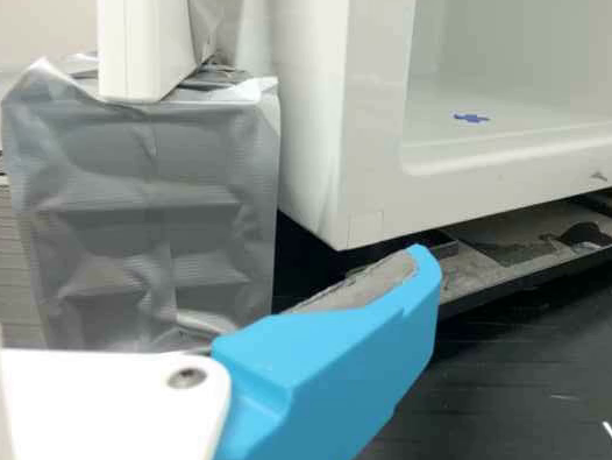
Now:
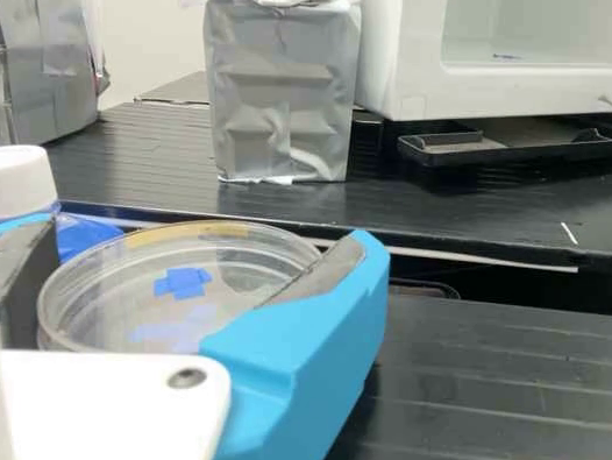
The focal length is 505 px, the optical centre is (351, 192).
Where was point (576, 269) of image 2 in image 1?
out of view
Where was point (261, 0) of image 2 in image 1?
[103, 95]
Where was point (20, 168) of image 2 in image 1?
out of view
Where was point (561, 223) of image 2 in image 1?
[603, 422]
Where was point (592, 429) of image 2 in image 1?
out of view
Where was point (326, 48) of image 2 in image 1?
[225, 161]
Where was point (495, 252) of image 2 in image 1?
out of view
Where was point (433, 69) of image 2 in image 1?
[391, 172]
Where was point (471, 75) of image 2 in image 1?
[443, 171]
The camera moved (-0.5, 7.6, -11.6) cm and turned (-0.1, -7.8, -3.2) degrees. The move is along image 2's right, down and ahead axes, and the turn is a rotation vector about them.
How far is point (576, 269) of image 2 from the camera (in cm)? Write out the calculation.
In image 1: out of view, so can't triangulate
Estimated depth ~ 26.7 cm
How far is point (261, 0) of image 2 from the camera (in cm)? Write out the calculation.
In image 1: (103, 95)
Lens distortion: small
With the camera's turn undone = (103, 95) rotated by (0.1, 7.8, 3.2) degrees = (189, 88)
Shift in y = 88 - 0 = 88 px
Pixels from centre = 88 - 192 = -104 px
Depth = (focal length * move down - pixels from centre * move ahead) / shift = (505 * 7.6 - (-104) * (-11.6)) / 88 = (3838 - 1206.4) / 88 = 2631.6 / 88 = 29.9 cm
